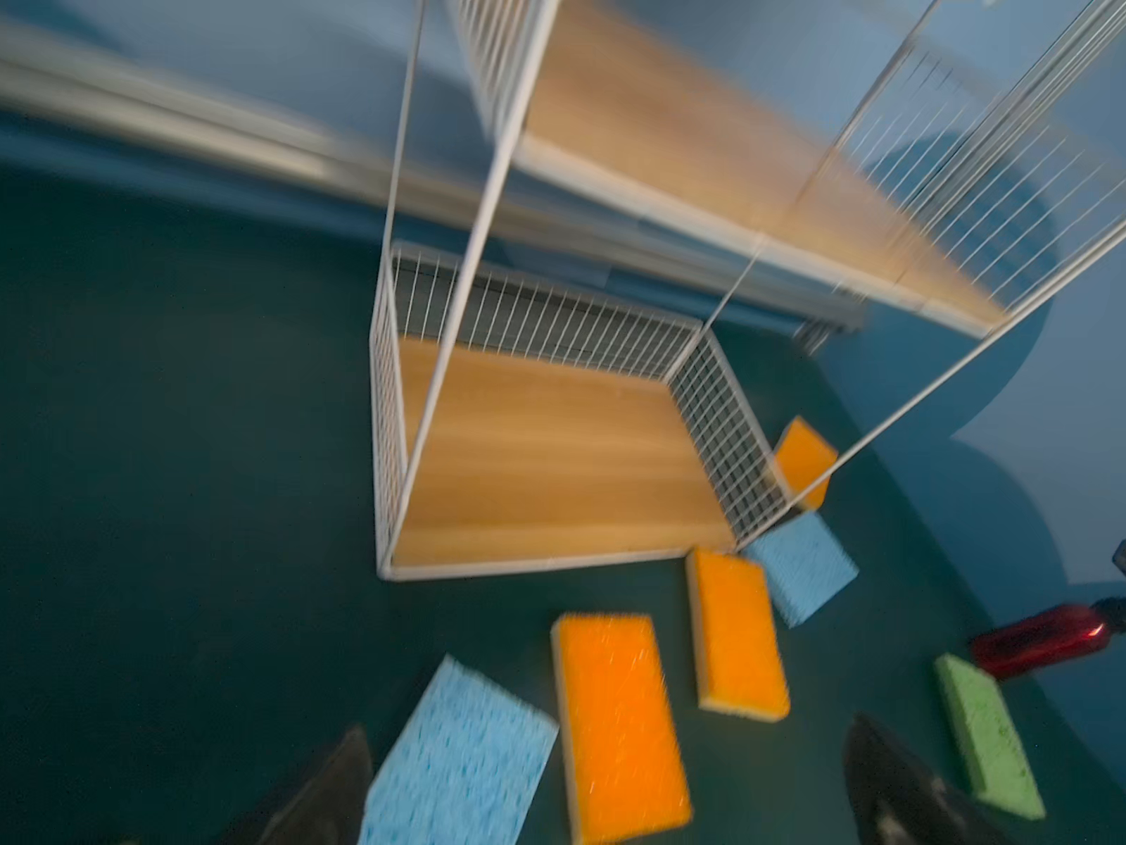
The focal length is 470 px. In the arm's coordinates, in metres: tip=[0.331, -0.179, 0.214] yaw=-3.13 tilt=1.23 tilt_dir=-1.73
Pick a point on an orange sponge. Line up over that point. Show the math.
Orange sponge: pixel (619, 724)
Spot straight below the gripper: below the image
Offset right in the image ≈ 0.103 m
Offset up in the image ≈ 0.060 m
Image right, in the arm's axes = (cos(yaw), sin(yaw)) = (cos(-3.13), sin(-3.13)) = (-1.000, -0.012)
Image up, in the arm's axes = (-sin(yaw), cos(yaw)) = (0.012, -1.000)
Move = offset right × image right + offset up × image up = 0.103 × (-1.000, -0.012) + 0.060 × (0.012, -1.000) = (-0.102, -0.061) m
Goal = tip + move = (0.331, -0.179) + (-0.102, -0.061) = (0.229, -0.240) m
Distance to move = √((-0.102)² + (-0.061)²) = 0.119 m
Lined up already (within 0.02 m)? 0.119 ≥ 0.02, so no
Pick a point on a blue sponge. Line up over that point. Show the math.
Blue sponge: pixel (459, 761)
Spot straight below the gripper: below the image
Offset right in the image ≈ 0.011 m
Offset up in the image ≈ 0.035 m
Image right, in the arm's axes = (cos(yaw), sin(yaw)) = (cos(-3.13), sin(-3.13)) = (-1.000, -0.012)
Image up, in the arm's axes = (-sin(yaw), cos(yaw)) = (0.012, -1.000)
Move = offset right × image right + offset up × image up = 0.011 × (-1.000, -0.012) + 0.035 × (0.012, -1.000) = (-0.011, -0.035) m
Goal = tip + move = (0.331, -0.179) + (-0.011, -0.035) = (0.320, -0.214) m
Distance to move = √((-0.011)² + (-0.035)²) = 0.037 m
Lined up already (within 0.02 m)? 0.037 ≥ 0.02, so no
